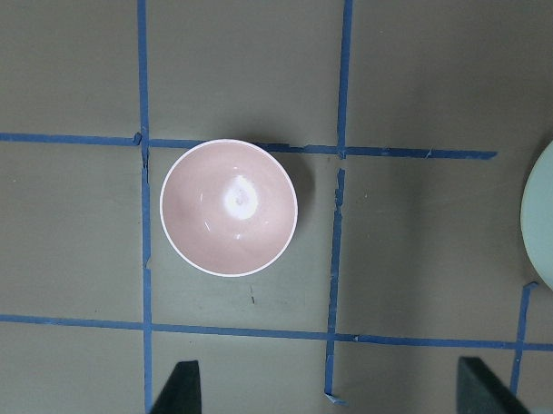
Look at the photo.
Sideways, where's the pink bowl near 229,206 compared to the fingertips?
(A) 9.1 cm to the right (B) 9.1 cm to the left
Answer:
(B) 9.1 cm to the left
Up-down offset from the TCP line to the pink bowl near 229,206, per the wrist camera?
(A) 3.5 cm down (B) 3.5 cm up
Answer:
(B) 3.5 cm up
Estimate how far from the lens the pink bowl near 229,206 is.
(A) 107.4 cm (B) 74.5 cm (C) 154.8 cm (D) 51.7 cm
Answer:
(D) 51.7 cm
